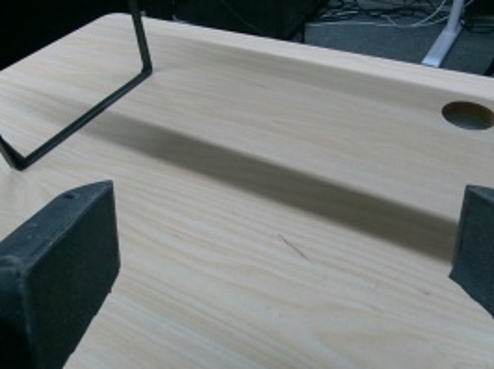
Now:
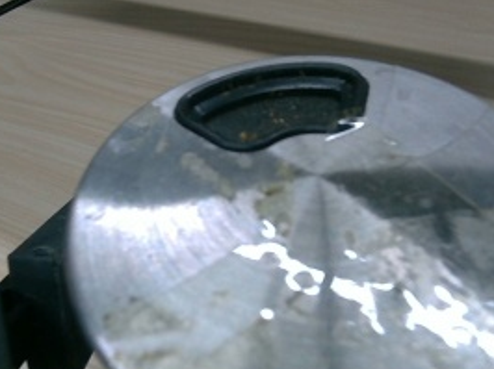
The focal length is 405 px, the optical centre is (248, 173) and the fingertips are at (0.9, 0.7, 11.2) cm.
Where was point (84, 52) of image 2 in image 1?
[135, 195]
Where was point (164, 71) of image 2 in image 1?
[205, 223]
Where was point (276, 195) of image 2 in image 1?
out of view
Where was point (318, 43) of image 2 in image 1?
[338, 197]
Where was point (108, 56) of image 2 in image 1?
[156, 201]
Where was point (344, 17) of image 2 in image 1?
[360, 164]
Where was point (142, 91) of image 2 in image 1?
[186, 247]
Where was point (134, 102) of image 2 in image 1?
[181, 260]
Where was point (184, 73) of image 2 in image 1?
[223, 227]
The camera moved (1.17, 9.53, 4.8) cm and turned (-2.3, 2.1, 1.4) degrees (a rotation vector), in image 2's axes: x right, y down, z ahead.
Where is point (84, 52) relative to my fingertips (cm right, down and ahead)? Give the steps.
Match in image 1: (135, 195)
Lens distortion: small
Corrected for the turn = (135, 195) rotated by (2.3, -2.1, -1.4) degrees = (119, 182)
Disparity in y = 182 - 52 = 130 px
Pixels from centre = 182 - 173 = 9 px
Depth = (focal length * move down - pixels from centre * move ahead) / disparity = (405 * 9.53 - 9 * 4.8) / 130 = (3859.65 - 43.2) / 130 = 3816.45 / 130 = 29.4 cm
Right of the camera ~ -12.0 cm
Down from the camera ~ -8.9 cm
From the fingertips = (right, down, depth) - fingertips = (-12.0, -8.9, 29.4) - (0.9, 0.7, 11.2) = (-12.9, -9.6, 18.2) cm
Would the fingertips close on that exact spot? no
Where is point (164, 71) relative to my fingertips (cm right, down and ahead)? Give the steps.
Match in image 1: (205, 223)
Lens distortion: small
Corrected for the turn = (205, 223) rotated by (2.3, -2.1, -1.4) degrees = (191, 208)
Disparity in y = 208 - 71 = 137 px
Pixels from centre = 208 - 173 = 35 px
Depth = (focal length * move down - pixels from centre * move ahead) / disparity = (405 * 9.53 - 35 * 4.8) / 137 = (3859.65 - 168) / 137 = 3691.65 / 137 = 26.9 cm
Right of the camera = (x - centre x) * depth / focal length = (164 - 248) * 26.9 / 405 = -5.6 cm
Down from the camera = (y - centre y) * depth / focal length = (71 - 173) * 26.9 / 405 = -6.8 cm
From the fingertips = (right, down, depth) - fingertips = (-5.6, -6.8, 26.9) - (0.9, 0.7, 11.2) = (-6.5, -7.5, 15.7) cm
Would the fingertips close on that exact spot? no
